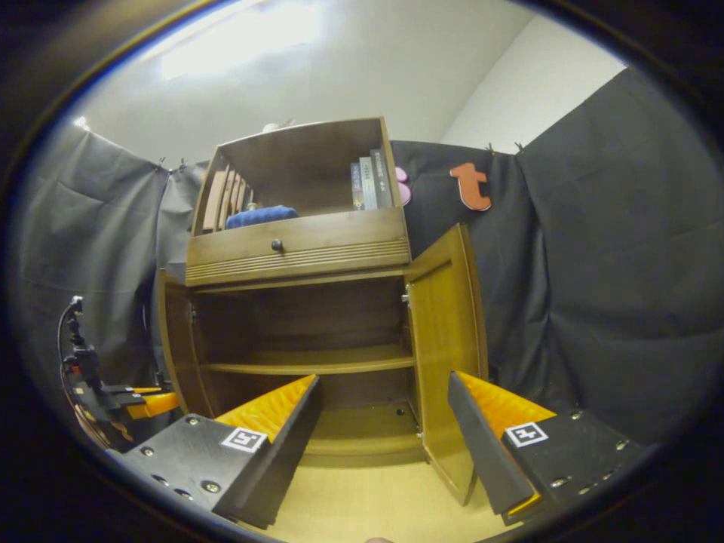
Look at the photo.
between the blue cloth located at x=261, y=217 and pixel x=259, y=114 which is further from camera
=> pixel x=259, y=114
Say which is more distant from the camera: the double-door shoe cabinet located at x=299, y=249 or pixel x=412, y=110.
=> pixel x=412, y=110
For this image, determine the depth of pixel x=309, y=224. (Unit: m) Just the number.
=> 0.535
